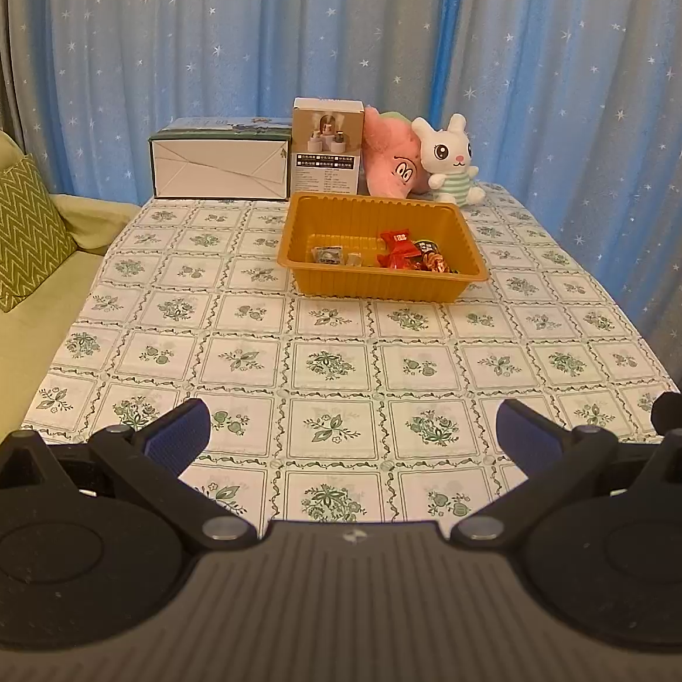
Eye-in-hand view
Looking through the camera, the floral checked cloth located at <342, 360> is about 50 centimeters away.
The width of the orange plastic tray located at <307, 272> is 28 centimeters.
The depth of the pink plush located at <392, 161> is 83 centimeters.
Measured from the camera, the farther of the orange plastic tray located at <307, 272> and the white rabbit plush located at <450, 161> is the white rabbit plush.
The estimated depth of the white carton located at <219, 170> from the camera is 79 centimeters.
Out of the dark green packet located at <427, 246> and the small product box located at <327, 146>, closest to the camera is the dark green packet.
